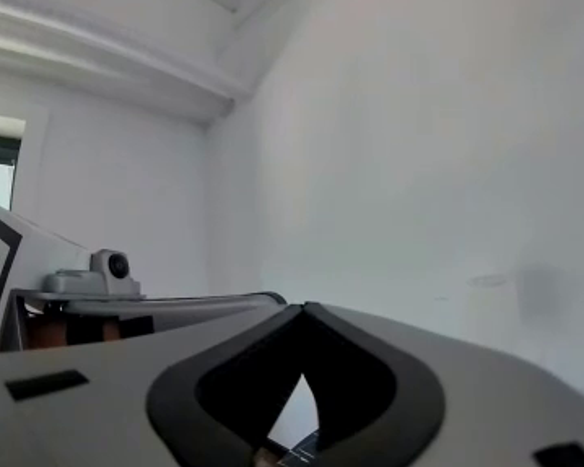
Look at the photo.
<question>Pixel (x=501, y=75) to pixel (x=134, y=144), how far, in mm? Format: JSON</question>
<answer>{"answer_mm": 1720}</answer>
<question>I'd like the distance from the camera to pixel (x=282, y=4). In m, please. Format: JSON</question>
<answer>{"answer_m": 1.064}</answer>
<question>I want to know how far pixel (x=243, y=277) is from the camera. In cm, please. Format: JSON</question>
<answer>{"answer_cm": 135.0}</answer>
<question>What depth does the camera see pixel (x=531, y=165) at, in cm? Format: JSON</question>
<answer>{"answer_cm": 47.7}</answer>
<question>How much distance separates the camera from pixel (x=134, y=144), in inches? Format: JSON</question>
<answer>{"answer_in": 48.7}</answer>
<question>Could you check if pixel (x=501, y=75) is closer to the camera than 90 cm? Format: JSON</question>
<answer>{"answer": true}</answer>
